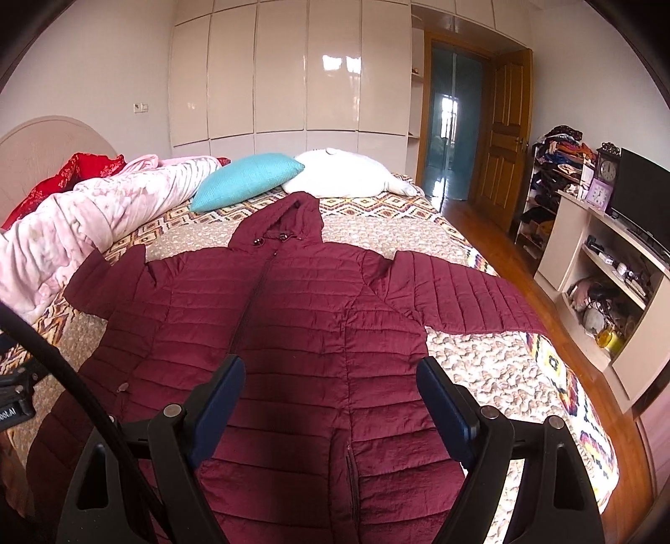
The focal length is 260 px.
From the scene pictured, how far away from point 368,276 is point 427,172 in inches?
120.36

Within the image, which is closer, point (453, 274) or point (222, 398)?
point (222, 398)

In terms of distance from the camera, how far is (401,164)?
80.53 inches

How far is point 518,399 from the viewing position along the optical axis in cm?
24.8

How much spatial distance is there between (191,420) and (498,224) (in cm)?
300.5

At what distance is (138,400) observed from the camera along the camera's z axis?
23.0 centimetres

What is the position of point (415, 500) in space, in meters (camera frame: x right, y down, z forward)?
(0.074, 0.184, 0.158)

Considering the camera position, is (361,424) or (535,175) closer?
(361,424)

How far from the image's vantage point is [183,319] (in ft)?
1.17

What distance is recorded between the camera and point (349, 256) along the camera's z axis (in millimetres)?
507

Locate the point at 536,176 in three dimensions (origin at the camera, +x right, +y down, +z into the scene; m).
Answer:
(1.743, -0.947, 1.512)

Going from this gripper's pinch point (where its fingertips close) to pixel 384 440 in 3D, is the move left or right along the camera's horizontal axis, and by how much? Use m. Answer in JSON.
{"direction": "right", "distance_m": 0.051}

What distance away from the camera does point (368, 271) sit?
464mm

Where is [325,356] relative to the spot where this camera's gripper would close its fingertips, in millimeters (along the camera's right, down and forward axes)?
(-7, 48, 182)

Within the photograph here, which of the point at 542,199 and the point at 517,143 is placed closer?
the point at 542,199

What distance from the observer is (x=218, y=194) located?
819 mm

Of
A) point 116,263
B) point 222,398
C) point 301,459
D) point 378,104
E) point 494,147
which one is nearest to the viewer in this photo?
point 222,398

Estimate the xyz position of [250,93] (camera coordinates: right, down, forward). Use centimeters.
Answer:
(-65.9, -161.1, 160.9)

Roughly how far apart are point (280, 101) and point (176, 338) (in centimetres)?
211.0

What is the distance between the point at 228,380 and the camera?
0.296ft

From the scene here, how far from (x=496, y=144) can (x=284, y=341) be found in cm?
313.1

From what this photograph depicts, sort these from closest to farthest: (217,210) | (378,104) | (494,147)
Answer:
(217,210) → (378,104) → (494,147)

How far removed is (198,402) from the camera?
7.2cm

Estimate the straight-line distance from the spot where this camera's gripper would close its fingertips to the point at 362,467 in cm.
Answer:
14.9

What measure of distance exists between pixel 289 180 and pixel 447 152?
276.7 centimetres

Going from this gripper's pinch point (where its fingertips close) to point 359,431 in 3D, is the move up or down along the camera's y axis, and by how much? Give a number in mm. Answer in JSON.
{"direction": "down", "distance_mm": 105}

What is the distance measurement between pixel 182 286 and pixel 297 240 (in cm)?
24.7
